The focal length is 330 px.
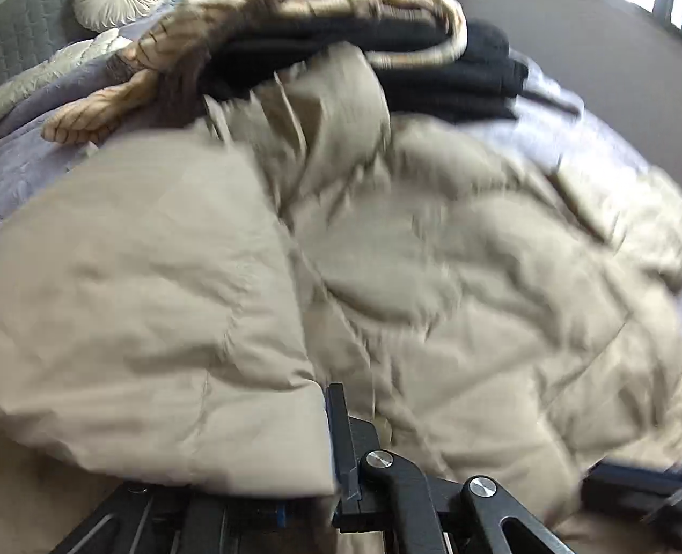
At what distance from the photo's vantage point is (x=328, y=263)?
0.465ft

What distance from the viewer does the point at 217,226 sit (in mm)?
98

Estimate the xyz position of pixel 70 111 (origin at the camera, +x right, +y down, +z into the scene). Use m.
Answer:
(-0.307, -0.208, 0.252)

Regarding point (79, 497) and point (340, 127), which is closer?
point (79, 497)

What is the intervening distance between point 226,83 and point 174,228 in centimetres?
23.7

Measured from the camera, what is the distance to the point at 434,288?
14.1 centimetres

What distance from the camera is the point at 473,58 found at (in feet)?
0.992

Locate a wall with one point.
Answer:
[607,51]

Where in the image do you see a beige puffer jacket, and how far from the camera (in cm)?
[446, 292], 14.1 cm

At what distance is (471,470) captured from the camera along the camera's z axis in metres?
0.096

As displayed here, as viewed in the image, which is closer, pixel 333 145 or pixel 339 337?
pixel 339 337

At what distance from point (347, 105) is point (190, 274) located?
0.139 metres

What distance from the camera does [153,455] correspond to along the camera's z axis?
5.5 centimetres

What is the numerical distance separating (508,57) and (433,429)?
474 mm

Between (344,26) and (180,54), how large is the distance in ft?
0.540

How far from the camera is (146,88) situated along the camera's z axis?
30.2cm

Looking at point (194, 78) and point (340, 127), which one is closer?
point (340, 127)

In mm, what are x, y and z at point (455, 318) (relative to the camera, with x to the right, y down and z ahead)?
(49, 17, 135)

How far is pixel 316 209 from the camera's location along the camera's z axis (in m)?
0.163
